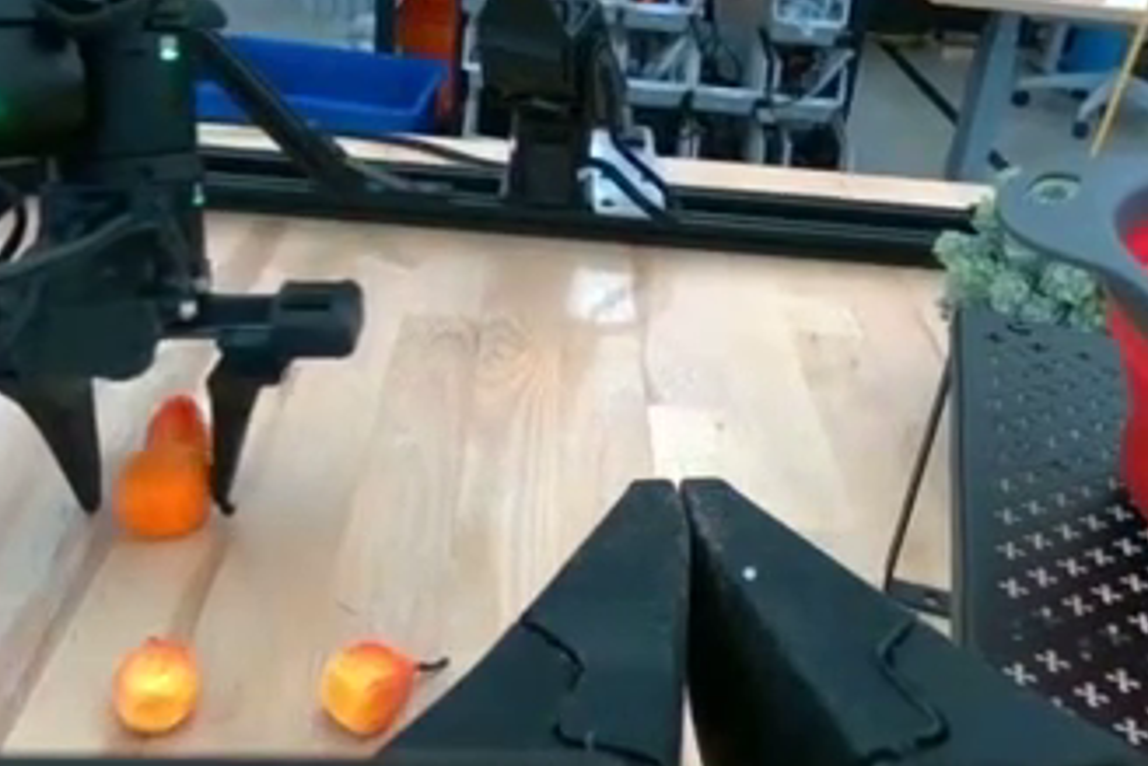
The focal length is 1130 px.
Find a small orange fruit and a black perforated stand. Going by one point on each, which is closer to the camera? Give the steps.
Small orange fruit: at (159, 676), depth ~ 38.5 cm
Black perforated stand: at (1100, 624), depth ~ 27.7 cm
Depths: 27.7 < 38.5
Closer to the camera: black perforated stand
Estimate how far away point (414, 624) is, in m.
0.450
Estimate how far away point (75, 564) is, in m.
0.460
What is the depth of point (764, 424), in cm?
60.1
